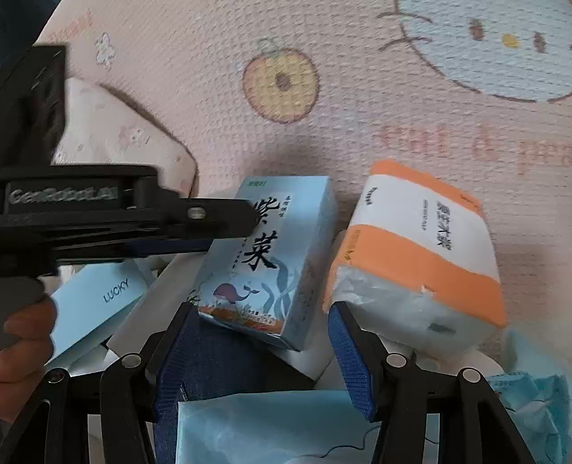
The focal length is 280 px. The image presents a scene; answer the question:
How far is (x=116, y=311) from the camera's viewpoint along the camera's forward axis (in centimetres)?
16.4

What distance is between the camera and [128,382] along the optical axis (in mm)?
60

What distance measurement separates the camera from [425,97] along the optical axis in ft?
0.53

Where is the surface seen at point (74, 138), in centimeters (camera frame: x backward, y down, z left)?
(-24.3, -11.5, 24.9)

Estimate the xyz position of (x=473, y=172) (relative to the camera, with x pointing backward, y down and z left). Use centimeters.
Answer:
(-17.4, -4.5, -14.7)

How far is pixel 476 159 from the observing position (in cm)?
16.7

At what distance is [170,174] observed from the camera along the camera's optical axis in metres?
0.27

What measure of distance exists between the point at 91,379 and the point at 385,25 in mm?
242

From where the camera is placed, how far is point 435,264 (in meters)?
0.13

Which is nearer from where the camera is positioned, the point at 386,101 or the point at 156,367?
the point at 156,367

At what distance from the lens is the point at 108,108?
0.862 feet

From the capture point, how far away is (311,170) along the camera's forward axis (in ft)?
0.79

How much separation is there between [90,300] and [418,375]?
0.21m

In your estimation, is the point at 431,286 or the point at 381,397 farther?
the point at 431,286

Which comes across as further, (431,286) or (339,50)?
(339,50)

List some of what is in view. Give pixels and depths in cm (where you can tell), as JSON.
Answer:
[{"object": "wet-wipe pack", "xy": [261, 446]}, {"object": "orange tissue pack", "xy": [417, 254]}, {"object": "flat case", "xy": [95, 308], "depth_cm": 16.3}, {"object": "blue box", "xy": [274, 254]}, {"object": "pale pillow", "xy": [113, 134], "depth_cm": 25.6}, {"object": "pink cartoon-print mat", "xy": [350, 44], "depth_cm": 16.1}]

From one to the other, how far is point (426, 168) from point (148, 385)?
21.9 centimetres

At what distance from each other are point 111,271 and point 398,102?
244 mm
